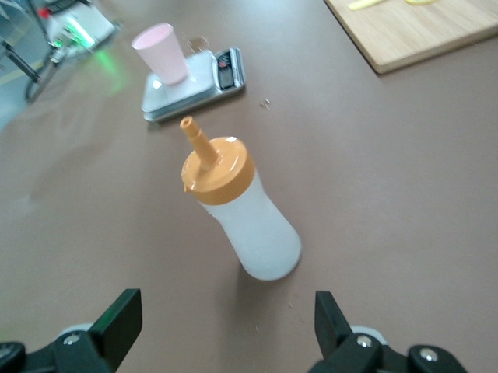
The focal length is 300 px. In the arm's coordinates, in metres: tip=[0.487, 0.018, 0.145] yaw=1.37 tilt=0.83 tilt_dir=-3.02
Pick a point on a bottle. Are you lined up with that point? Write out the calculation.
Bottle: pixel (220, 175)
Going straight down, the gripper lands at: (293, 346)
Offset right in the image ≈ -0.005 m
Offset up in the image ≈ 0.080 m
Image right, in the arm's axes = (cos(yaw), sin(yaw)) = (cos(1.37), sin(1.37)) = (0.199, 0.980)
Image up, in the arm's axes = (-sin(yaw), cos(yaw)) = (-0.980, 0.199)
Move = offset right × image right + offset up × image up = -0.005 × (0.199, 0.980) + 0.080 × (-0.980, 0.199) = (-0.079, 0.011) m
Target = tip + move = (0.487, 0.018) + (-0.079, 0.011) = (0.408, 0.029) m
Length of the move = √((-0.079)² + 0.011²) = 0.080 m
Lined up (within 0.02 m)? 0.080 ≥ 0.02, so no
